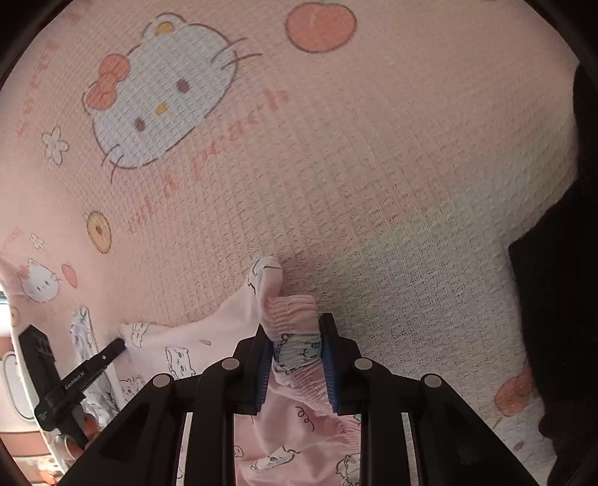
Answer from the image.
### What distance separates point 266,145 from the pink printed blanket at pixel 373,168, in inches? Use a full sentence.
The distance separating point 266,145 and the pink printed blanket at pixel 373,168 is roughly 3 in.

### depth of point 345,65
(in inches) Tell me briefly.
Point 345,65 is at a depth of 5 in.

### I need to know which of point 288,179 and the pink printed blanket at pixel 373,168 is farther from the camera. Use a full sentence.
Between point 288,179 and the pink printed blanket at pixel 373,168, the more distant from the lens is point 288,179.

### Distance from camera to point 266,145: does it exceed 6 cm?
yes

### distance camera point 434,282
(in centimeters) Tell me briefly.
The distance between the lens and point 434,282 is 11 cm.

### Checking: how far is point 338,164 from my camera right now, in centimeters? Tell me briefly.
Along the camera's viewing axis, point 338,164 is 13 cm out.

